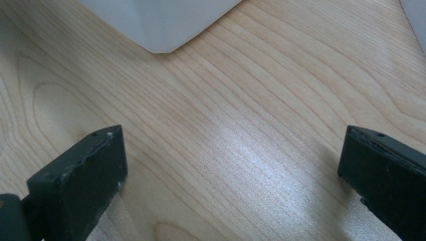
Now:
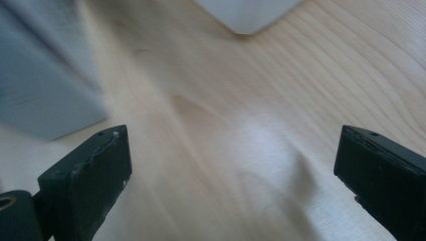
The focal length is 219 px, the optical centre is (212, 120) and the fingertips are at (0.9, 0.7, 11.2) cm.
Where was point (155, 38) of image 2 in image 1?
[61, 68]
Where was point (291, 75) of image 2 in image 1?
[219, 93]
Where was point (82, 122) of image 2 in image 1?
out of view
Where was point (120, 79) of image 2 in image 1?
[10, 121]
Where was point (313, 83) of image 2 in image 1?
[245, 100]
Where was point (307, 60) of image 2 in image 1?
[238, 75]
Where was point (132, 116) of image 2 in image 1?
[22, 165]
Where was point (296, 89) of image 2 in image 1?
[225, 109]
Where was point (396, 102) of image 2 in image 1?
[340, 112]
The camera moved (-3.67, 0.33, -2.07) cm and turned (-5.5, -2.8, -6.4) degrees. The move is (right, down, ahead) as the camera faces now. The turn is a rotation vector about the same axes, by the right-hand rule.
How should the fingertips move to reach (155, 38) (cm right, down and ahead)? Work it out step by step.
Match in image 1: (61, 68)
Lens distortion: small
With the camera's turn undone = (61, 68) rotated by (5.5, 2.8, 6.4) degrees = (80, 31)
Disparity in x = 80 − 155 = -75 px
Pixels from centre = 80 − 212 = -132 px
Depth = (focal length × move right − pixels from centre × move ahead) ÷ disparity = (219 × (-3.67) − (-132) × (-2.07)) ÷ (-75) = (-803.73 − 273.24) ÷ (-75) = -1076.97 ÷ (-75) = 14.4 cm
Right of the camera = (x − centre x) × depth ÷ focal length = (155 − 212) × 14.4 ÷ 219 = -3.7 cm
Down from the camera = (y − centre y) × depth ÷ focal length = (38 − 120) × 14.4 ÷ 219 = -5.4 cm
Offset = (right, down, depth) − fingertips = (-3.7, -5.4, 14.4) − (0.9, 0.7, 11.2) = (-4.6, -6.1, 3.2) cm
Between the fingers? no
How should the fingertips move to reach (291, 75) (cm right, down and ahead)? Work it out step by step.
Match in image 1: (219, 93)
Lens distortion: small
With the camera's turn undone = (219, 93) rotated by (5.5, 2.8, 6.4) degrees = (234, 73)
Disparity in x = 234 − 291 = -57 px
Pixels from centre = 234 − 212 = 22 px
Depth = (focal length × move right − pixels from centre × move ahead) ÷ disparity = (219 × (-3.67) − 22 × (-2.07)) ÷ (-57) = (-803.73 − (-45.54)) ÷ (-57) = -758.19 ÷ (-57) = 13.3 cm
Right of the camera = (x − centre x) × depth ÷ focal length = (291 − 212) × 13.3 ÷ 219 = 4.8 cm
Down from the camera = (y − centre y) × depth ÷ focal length = (75 − 120) × 13.3 ÷ 219 = -2.7 cm
Offset = (right, down, depth) − fingertips = (4.8, -2.7, 13.3) − (0.9, 0.7, 11.2) = (3.9, -3.4, 2.1) cm
Between the fingers? no
